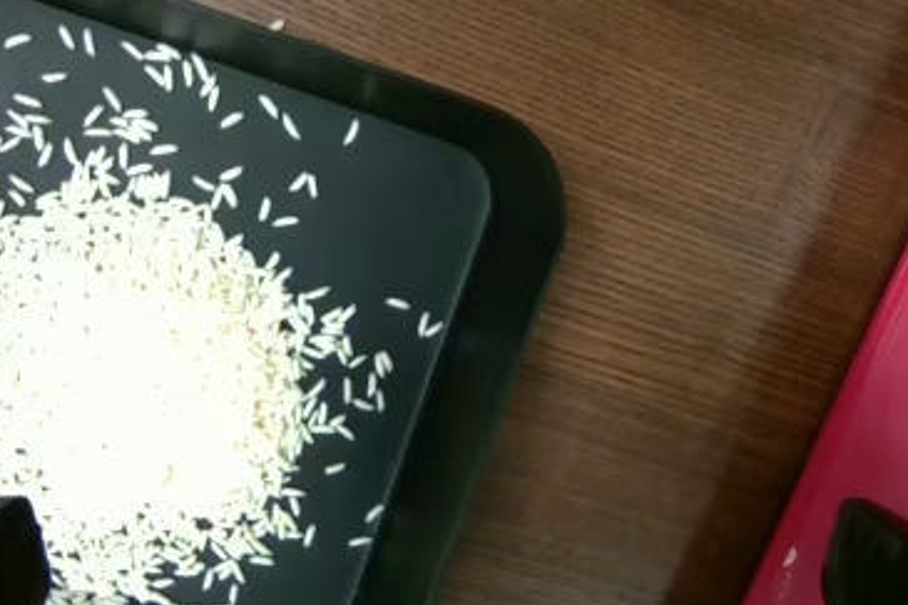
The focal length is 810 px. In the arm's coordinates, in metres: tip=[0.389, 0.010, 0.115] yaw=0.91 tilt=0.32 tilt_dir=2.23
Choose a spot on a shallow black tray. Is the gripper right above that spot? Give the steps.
Shallow black tray: pixel (399, 103)
Going straight down, the gripper lands at: (400, 312)
Offset right in the image ≈ -0.001 m
Offset up in the image ≈ 0.055 m
Image right, in the arm's axes = (cos(yaw), sin(yaw)) = (cos(0.91), sin(0.91)) = (0.614, 0.790)
Image up, in the arm's axes = (-sin(yaw), cos(yaw)) = (-0.790, 0.614)
Move = offset right × image right + offset up × image up = -0.001 × (0.614, 0.790) + 0.055 × (-0.790, 0.614) = (-0.044, 0.033) m
New position = tip + move = (0.389, 0.010) + (-0.044, 0.033) = (0.345, 0.043) m
Length of the move = √((-0.044)² + 0.033²) = 0.055 m
Lined up (within 0.02 m)? 0.055 ≥ 0.02, so no
